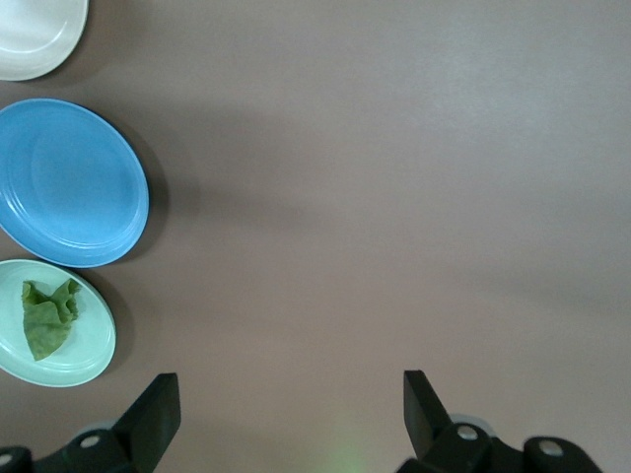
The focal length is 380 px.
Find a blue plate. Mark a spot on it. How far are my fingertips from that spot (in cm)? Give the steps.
Where the fingertips would meet: at (292, 376), depth: about 16.4 cm
Blue plate: at (73, 181), depth: about 45.4 cm
Forward = object depth - fingertip depth = 45.4 - 16.4 = 29.0 cm
Right of the fingertips: about -28.2 cm
Down from the fingertips: about -12.7 cm
Straight-line distance = sqrt(forward^2 + right^2 + down^2) = sqrt(29.0^2 + (-28.2)^2 + (-12.7)^2) = 42.4 cm
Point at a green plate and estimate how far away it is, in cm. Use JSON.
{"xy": [84, 355], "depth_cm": 53.2}
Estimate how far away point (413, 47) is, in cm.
39.6
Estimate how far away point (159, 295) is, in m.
0.510
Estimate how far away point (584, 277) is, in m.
0.476
